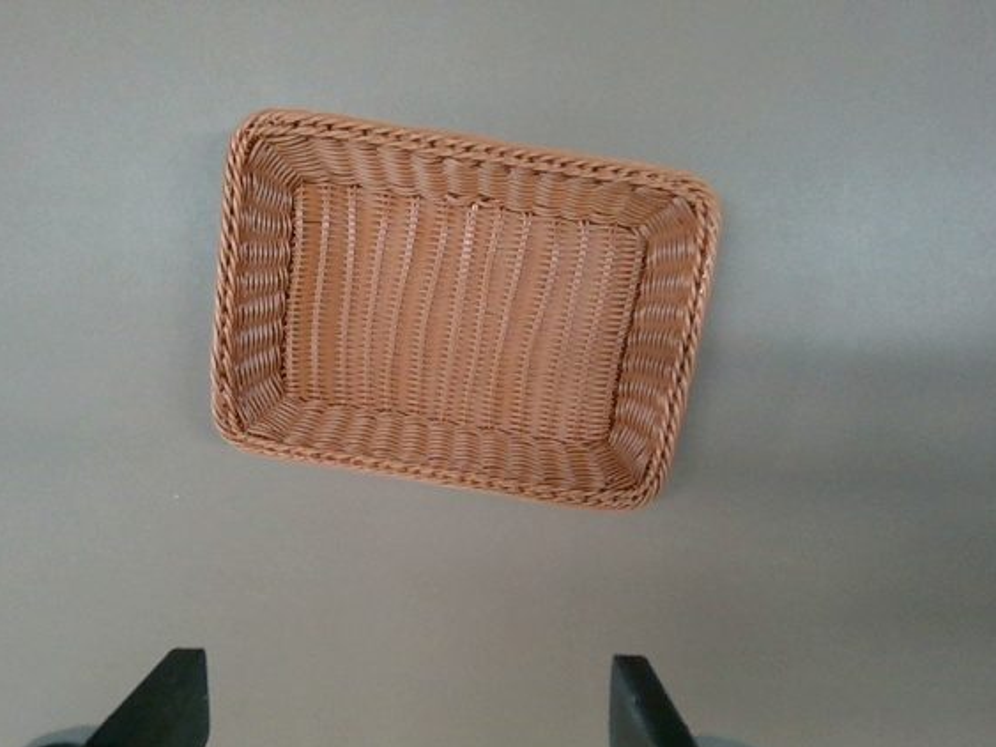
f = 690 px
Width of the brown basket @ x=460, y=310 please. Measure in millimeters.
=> 242 mm
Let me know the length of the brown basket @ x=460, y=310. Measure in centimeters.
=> 34.2 cm
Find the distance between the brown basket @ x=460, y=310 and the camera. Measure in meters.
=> 0.544 m
